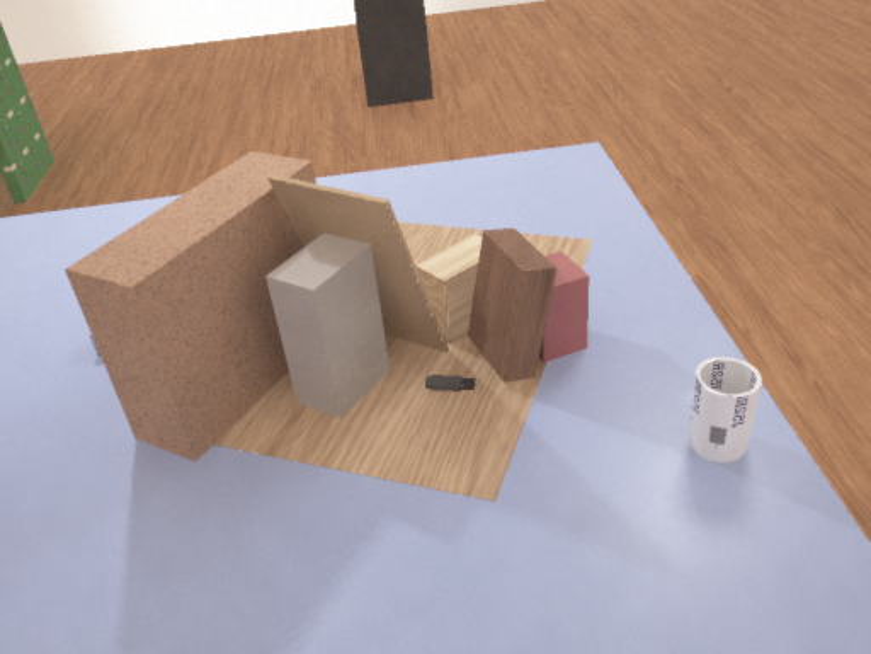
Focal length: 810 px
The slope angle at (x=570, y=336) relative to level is 90 degrees.
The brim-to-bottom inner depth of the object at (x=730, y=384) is 2.6in.
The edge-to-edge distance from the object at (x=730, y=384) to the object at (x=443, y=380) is 7.3in.
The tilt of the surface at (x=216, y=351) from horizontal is 90 degrees.
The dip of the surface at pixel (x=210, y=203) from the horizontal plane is 0 degrees.
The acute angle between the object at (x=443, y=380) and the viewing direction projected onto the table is 76 degrees.
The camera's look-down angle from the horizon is 36 degrees.
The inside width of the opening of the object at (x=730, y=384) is 1.6in.
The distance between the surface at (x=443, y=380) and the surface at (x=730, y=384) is 9.4in.
